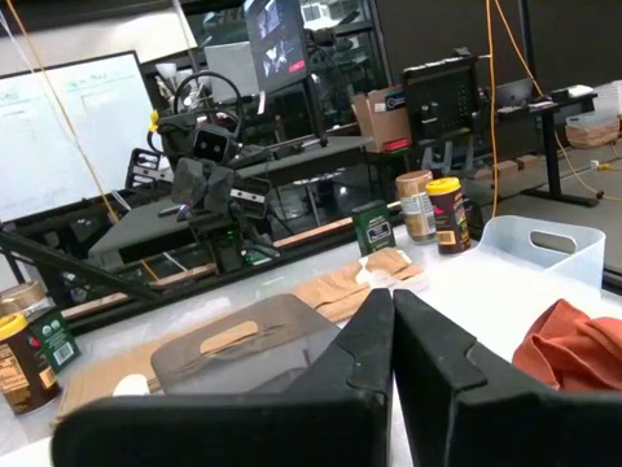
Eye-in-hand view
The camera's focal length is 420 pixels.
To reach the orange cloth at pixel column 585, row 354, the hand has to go right.
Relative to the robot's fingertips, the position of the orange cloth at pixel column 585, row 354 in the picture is lower.
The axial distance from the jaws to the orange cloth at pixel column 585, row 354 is 12.8 centimeters.
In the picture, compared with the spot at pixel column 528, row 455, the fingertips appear higher.
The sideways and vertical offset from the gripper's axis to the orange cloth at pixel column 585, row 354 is 13.6 centimeters to the right and 11.0 centimeters down.
